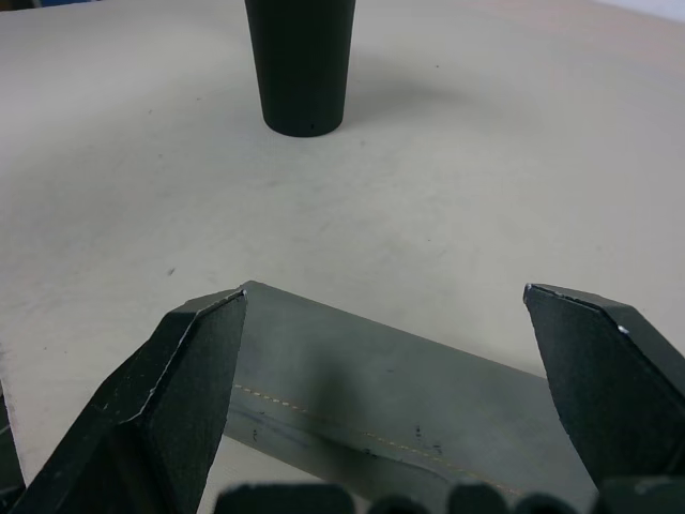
### What's the depth of the point at x=287, y=141 in this frame in millimetres?
280

### What distance is the case at x=375, y=396 from the camera at in millimetres?
135

### From where this photo was taken, how far away is the point at x=216, y=397 in millimetres?
84

